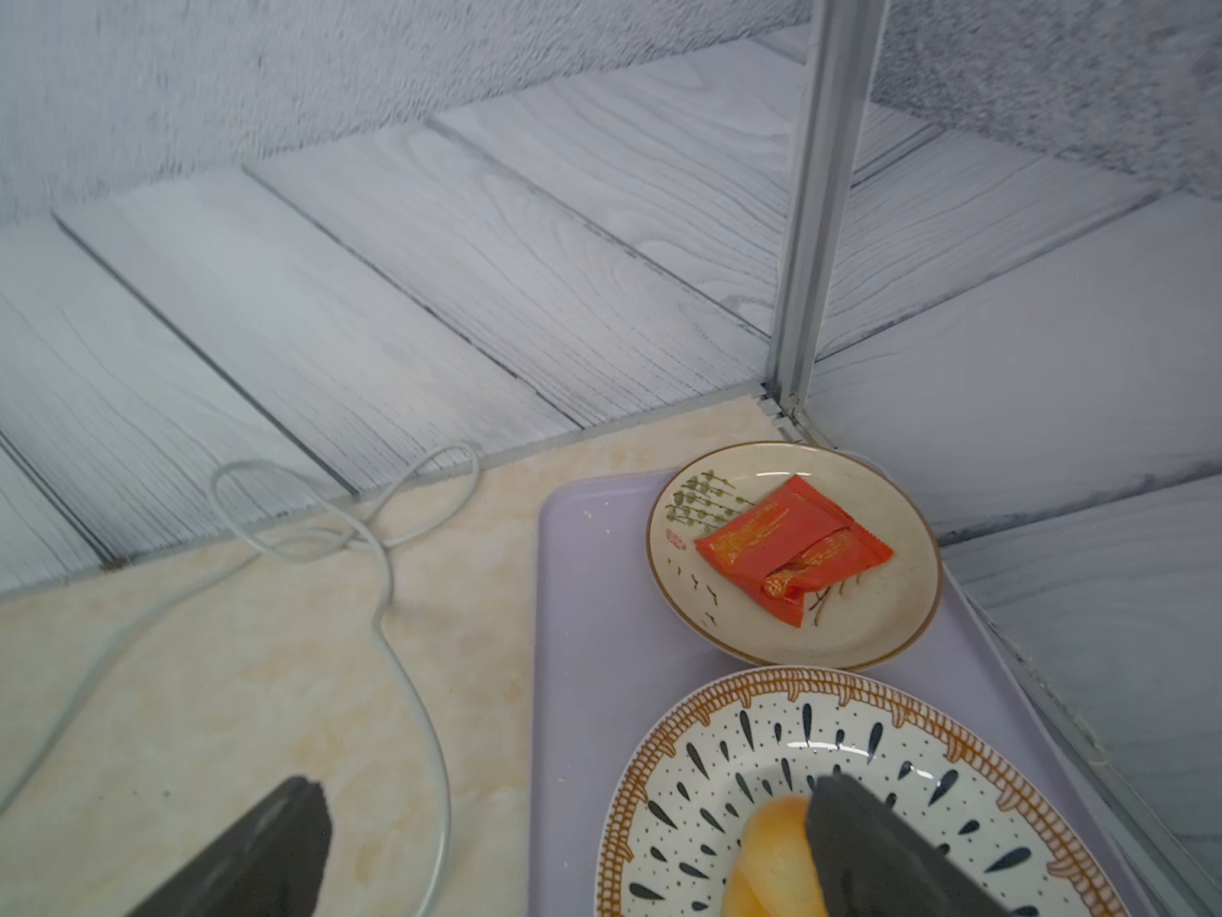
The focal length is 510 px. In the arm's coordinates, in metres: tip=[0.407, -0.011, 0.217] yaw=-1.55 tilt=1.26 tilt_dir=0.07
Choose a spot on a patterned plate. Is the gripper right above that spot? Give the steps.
Patterned plate: pixel (874, 715)
Going straight down, the gripper lands: below the image
Gap right in the image ≈ 0.125 m
Gap up in the image ≈ 0.074 m
Image right, in the arm's axes = (cos(yaw), sin(yaw)) = (cos(-1.55), sin(-1.55)) = (0.021, -1.000)
Image up, in the arm's axes = (-sin(yaw), cos(yaw)) = (1.000, 0.021)
Move = gap right * image right + gap up * image up = 0.125 * (0.021, -1.000) + 0.074 * (1.000, 0.021) = (0.077, -0.123) m
Goal = tip + move = (0.407, -0.011) + (0.077, -0.123) = (0.484, -0.134) m
Length of the move = sqrt(0.077^2 + (-0.123)^2) = 0.145 m
Lined up (within 0.02 m)? 0.145 >= 0.02, so no
